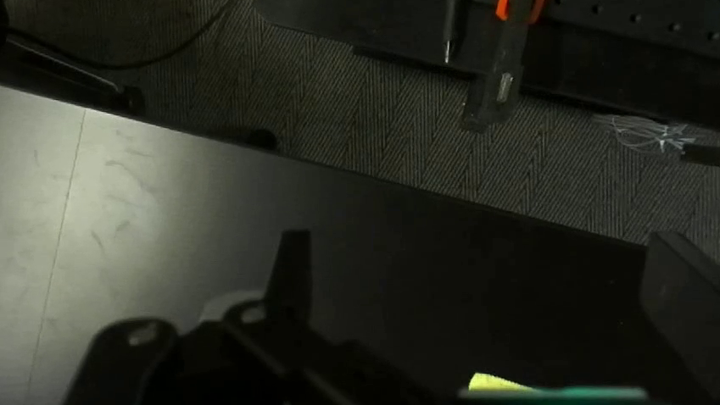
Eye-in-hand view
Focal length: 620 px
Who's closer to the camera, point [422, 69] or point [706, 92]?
Point [706, 92] is in front.
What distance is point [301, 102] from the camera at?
I'd estimate 1.39 m.
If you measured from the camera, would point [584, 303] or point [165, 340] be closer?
point [165, 340]
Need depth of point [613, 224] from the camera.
Looks like 1.35 m.
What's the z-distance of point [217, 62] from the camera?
1.40 m, roughly.
